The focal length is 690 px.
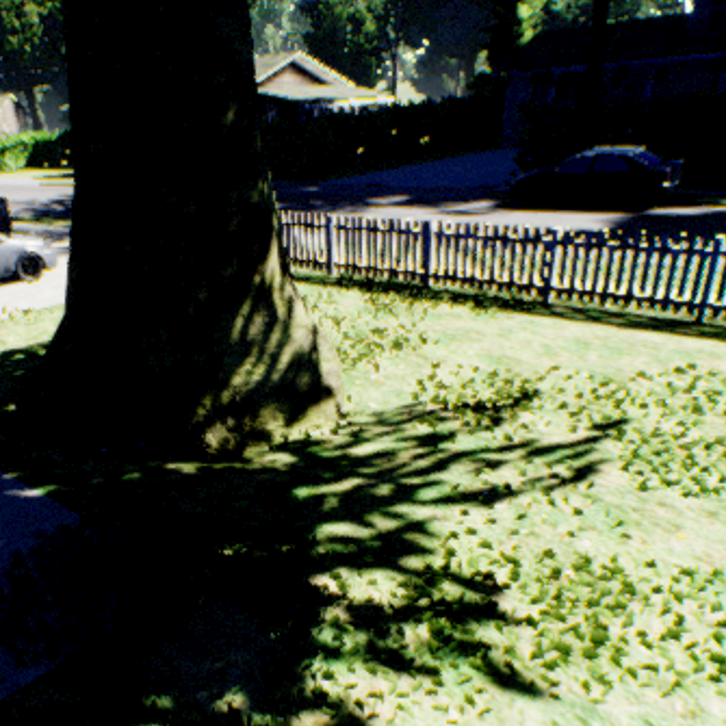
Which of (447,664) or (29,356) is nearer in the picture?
(447,664)

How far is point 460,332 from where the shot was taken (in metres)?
12.3

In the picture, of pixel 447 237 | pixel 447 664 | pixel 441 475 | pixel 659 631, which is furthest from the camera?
pixel 447 237

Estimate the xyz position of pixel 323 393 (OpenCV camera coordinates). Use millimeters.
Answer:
(-515, 413, 8672)

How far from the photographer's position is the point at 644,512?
22.4 ft

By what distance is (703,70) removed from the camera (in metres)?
44.9

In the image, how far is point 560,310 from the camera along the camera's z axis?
13.4m

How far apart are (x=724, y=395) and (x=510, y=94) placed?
148ft

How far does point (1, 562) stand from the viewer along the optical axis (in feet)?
18.7

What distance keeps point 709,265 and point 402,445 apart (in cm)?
682

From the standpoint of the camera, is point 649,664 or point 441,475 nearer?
point 649,664

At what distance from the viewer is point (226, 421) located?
777 centimetres

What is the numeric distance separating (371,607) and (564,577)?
1.63 meters

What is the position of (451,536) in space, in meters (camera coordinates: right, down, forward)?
(0.78, 1.59, 6.30)

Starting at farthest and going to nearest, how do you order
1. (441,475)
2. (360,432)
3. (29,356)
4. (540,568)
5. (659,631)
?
(29,356)
(360,432)
(441,475)
(540,568)
(659,631)

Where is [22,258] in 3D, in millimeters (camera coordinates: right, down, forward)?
(-8486, -2577, 16789)

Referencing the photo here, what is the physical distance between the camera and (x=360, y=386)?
32.6ft

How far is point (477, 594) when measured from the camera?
5530 mm

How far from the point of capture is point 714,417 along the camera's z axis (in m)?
8.93

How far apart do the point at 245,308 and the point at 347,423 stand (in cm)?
195

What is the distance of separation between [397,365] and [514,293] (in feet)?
14.8

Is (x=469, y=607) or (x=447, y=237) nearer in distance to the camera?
(x=469, y=607)

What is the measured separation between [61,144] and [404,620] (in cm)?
6757
